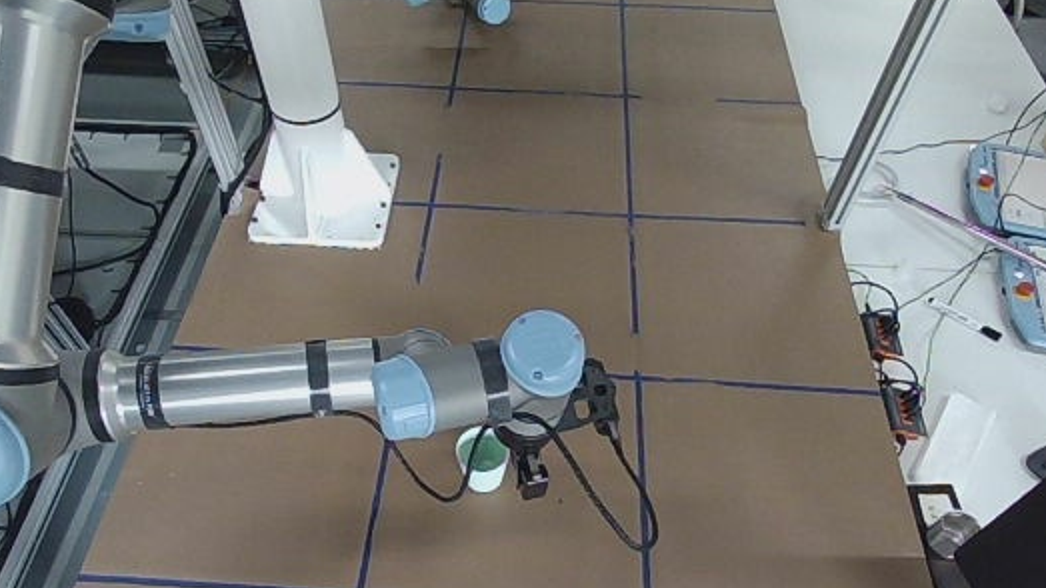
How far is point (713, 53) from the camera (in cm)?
180.6
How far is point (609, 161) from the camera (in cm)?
156.6
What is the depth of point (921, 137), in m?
1.78
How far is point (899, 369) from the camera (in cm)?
136.9
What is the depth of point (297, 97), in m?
1.23
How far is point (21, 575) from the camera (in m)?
1.81
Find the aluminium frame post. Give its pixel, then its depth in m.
(899, 93), 1.183 m
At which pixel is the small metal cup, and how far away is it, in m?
(949, 533), 1.088 m
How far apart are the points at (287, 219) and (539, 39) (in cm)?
85.4
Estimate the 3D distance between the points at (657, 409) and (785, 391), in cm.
22.1
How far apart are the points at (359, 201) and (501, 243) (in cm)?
29.0
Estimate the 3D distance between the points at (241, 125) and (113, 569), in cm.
82.6
